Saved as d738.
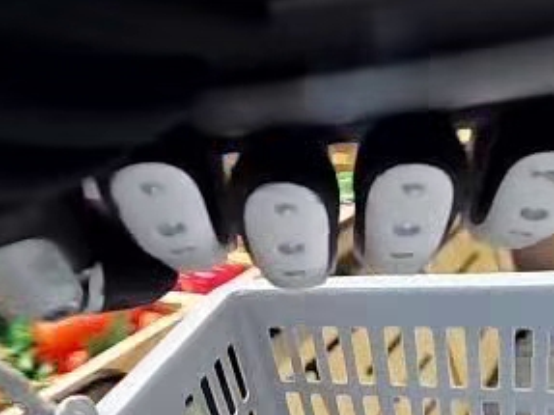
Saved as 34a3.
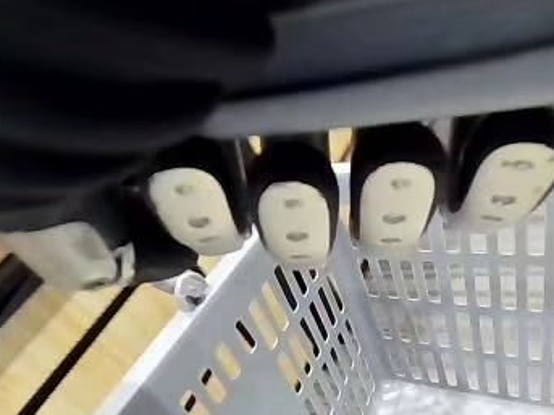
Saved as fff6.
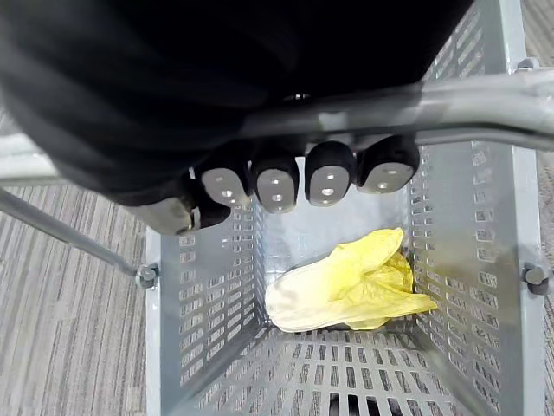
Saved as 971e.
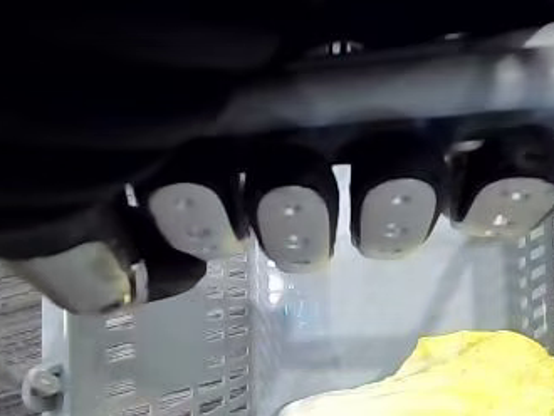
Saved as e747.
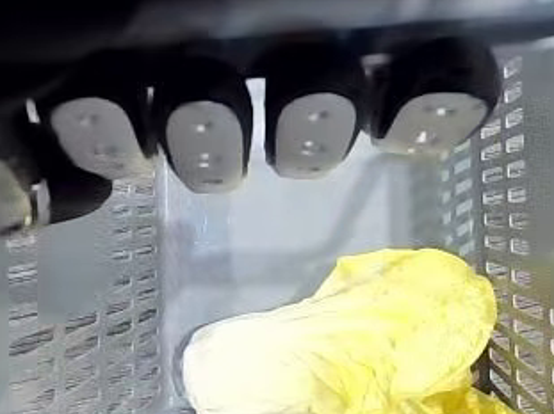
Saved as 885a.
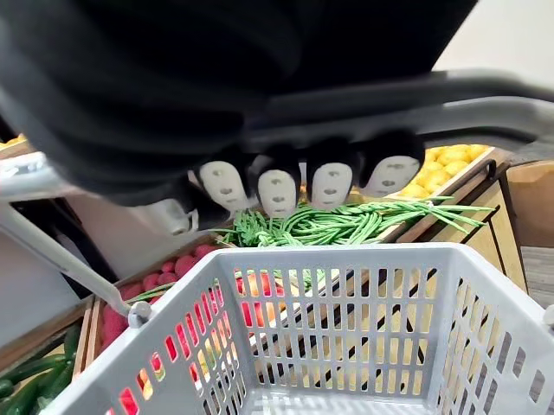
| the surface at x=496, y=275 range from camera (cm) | 19.0 |
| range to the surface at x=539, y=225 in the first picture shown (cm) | 8.6 |
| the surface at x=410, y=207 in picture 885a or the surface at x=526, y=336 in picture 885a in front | surface at x=526, y=336 in picture 885a |
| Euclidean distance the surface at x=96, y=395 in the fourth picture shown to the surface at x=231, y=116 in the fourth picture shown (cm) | 16.2 |
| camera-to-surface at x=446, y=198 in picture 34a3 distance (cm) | 9.2 |
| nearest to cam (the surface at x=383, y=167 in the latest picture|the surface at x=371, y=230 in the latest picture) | surface at x=383, y=167 in the latest picture |
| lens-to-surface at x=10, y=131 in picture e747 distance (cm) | 7.4 |
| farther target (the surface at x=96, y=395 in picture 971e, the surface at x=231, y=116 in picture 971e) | surface at x=96, y=395 in picture 971e |
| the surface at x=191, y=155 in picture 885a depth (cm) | 6.6 |
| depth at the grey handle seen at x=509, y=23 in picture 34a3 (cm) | 6.0 |
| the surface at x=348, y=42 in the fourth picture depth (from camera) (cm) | 7.6 |
